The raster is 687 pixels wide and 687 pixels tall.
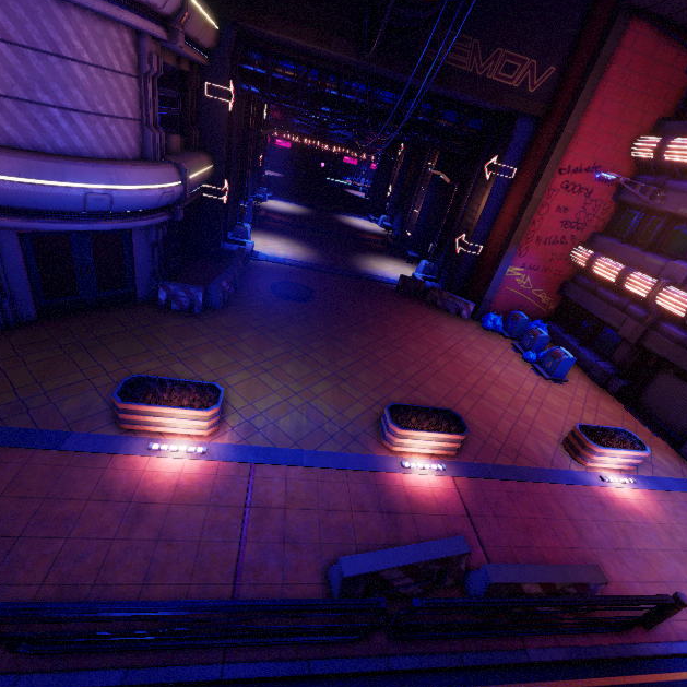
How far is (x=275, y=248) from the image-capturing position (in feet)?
69.1

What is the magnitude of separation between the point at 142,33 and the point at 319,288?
10643 mm

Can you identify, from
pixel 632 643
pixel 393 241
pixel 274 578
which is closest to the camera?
pixel 274 578

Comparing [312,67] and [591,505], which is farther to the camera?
[312,67]

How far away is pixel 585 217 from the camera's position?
16376mm

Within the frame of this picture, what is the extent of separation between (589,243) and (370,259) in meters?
12.1

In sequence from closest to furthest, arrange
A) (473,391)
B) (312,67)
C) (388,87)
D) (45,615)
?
1. (45,615)
2. (473,391)
3. (312,67)
4. (388,87)

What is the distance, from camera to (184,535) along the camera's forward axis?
6271 millimetres

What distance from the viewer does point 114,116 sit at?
9125 mm

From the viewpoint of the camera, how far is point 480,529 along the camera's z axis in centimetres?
782

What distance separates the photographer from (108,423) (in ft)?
25.9

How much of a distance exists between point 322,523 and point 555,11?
20133 mm

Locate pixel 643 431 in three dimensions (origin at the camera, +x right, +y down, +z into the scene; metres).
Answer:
(11.07, 3.26, 12.94)

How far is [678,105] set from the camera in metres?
14.0

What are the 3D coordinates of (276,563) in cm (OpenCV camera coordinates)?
(-119, 393, 625)

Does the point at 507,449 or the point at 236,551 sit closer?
the point at 236,551

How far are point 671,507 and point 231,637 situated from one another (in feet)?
38.8

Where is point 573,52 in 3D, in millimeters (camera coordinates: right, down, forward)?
(9489, -11974, 14460)

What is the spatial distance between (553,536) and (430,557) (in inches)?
156

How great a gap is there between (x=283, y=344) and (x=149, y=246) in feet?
18.3

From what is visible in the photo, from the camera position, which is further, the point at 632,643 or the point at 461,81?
the point at 461,81

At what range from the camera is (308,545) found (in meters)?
6.64

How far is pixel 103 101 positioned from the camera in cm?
873
